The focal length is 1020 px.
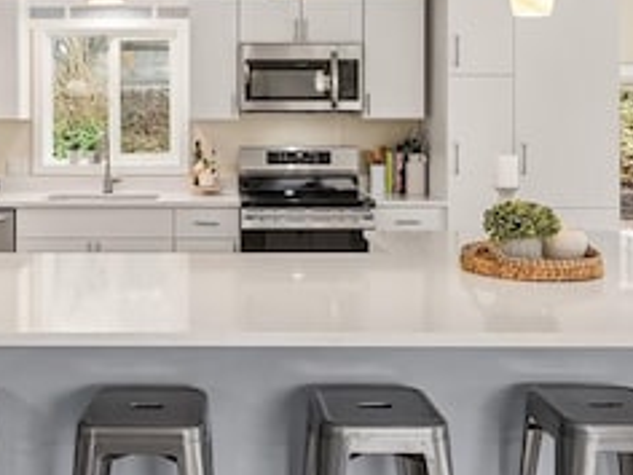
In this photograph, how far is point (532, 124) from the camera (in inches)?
225

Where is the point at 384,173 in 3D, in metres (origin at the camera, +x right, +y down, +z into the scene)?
(0.39, -0.38, 6.05)

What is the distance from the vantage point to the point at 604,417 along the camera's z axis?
231cm

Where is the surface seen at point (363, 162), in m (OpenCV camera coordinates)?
(0.27, -0.46, 6.16)

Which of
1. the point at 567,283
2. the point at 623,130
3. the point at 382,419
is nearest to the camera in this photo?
the point at 382,419

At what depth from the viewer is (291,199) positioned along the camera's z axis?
5.76 meters

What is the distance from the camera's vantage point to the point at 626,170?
6.77 metres

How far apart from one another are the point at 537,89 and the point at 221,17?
1.80 meters

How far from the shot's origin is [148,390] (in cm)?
245

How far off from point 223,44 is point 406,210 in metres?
1.39

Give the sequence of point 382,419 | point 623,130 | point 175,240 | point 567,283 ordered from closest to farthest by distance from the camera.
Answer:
point 382,419 < point 567,283 < point 175,240 < point 623,130

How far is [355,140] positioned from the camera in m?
6.19

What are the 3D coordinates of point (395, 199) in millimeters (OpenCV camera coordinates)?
(439, -218, 5843)

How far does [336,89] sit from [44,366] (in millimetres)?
3440

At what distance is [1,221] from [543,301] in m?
3.79

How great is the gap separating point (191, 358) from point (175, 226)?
3075mm

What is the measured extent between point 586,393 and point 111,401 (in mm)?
1123

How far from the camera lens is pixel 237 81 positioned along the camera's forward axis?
5713 millimetres

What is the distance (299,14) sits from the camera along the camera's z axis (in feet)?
18.8

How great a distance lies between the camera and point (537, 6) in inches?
121

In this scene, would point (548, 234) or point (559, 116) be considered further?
point (559, 116)

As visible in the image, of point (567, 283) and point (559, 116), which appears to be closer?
point (567, 283)

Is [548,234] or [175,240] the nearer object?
[548,234]
